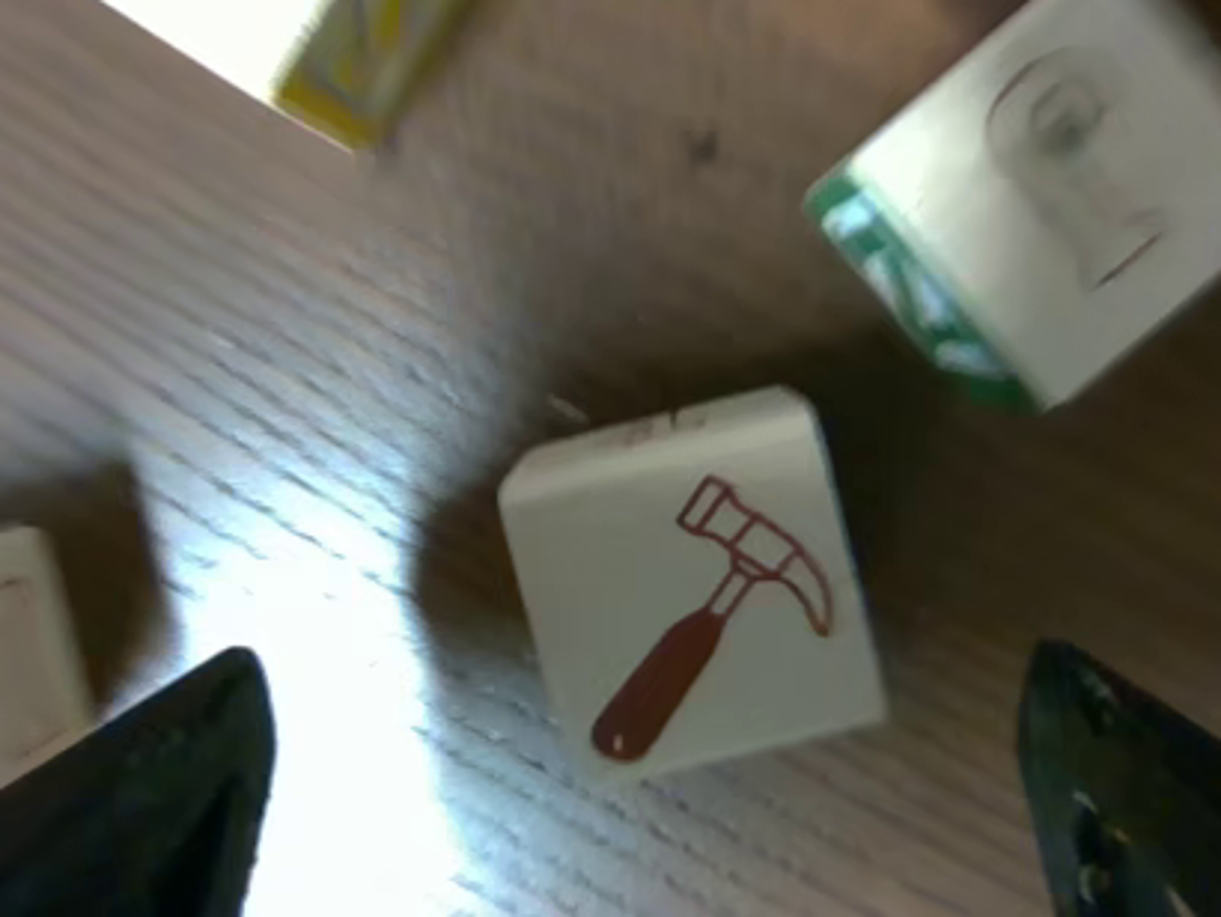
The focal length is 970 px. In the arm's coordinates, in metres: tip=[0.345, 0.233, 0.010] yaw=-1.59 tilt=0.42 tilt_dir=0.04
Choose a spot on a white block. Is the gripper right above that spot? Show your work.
White block: pixel (674, 519)
Where the gripper would land: (626, 731)
Error right in the picture ≈ 0.005 m
Error up in the picture ≈ 0.022 m
Picture right, in the arm's axes = (cos(yaw), sin(yaw)) = (cos(-1.59), sin(-1.59)) = (-0.019, -1.000)
Picture up, in the arm's axes = (-sin(yaw), cos(yaw)) = (1.000, -0.019)
Move = error right × picture right + error up × picture up = 0.005 × (-0.019, -1.000) + 0.022 × (1.000, -0.019) = (0.022, -0.005) m
New position = tip + move = (0.345, 0.233) + (0.022, -0.005) = (0.367, 0.228) m
Distance to move = √(0.022² + (-0.005)²) = 0.023 m
Lined up (within 0.02 m)? 0.023 ≥ 0.02, so no
